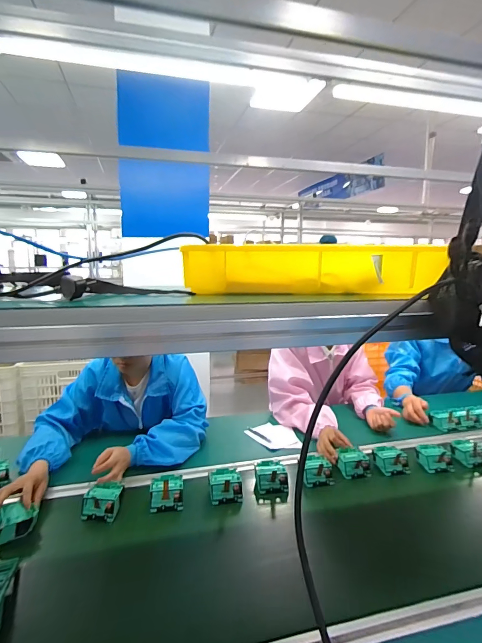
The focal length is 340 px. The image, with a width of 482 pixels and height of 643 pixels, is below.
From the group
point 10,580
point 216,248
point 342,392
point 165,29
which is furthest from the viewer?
point 165,29

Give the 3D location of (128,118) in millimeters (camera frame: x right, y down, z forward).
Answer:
(-507, -913, 1494)

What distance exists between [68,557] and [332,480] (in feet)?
1.947

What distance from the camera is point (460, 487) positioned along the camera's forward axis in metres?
0.884

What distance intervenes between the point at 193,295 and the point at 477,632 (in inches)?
26.06

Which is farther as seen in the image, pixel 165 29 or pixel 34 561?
pixel 165 29

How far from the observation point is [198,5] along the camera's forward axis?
1.878 m

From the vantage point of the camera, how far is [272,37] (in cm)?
202.8

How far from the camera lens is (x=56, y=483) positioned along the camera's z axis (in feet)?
2.840

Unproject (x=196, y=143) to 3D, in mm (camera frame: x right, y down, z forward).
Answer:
(-212, -847, 1600)

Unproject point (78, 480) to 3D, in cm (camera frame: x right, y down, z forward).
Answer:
(-44.0, 42.7, 92.6)

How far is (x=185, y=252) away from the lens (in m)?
0.521

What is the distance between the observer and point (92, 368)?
1042 mm

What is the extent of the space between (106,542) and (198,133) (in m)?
1.586

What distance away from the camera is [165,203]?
1571 mm

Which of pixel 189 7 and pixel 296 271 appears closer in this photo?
pixel 296 271

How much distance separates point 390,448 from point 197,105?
1.525 meters

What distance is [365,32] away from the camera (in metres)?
1.970

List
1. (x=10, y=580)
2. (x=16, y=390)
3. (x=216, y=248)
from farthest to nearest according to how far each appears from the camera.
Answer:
(x=16, y=390) → (x=10, y=580) → (x=216, y=248)

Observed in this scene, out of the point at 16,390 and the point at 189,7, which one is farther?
the point at 189,7

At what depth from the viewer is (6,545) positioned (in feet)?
2.193

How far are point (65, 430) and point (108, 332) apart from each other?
1.134 feet

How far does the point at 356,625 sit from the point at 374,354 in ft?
7.799
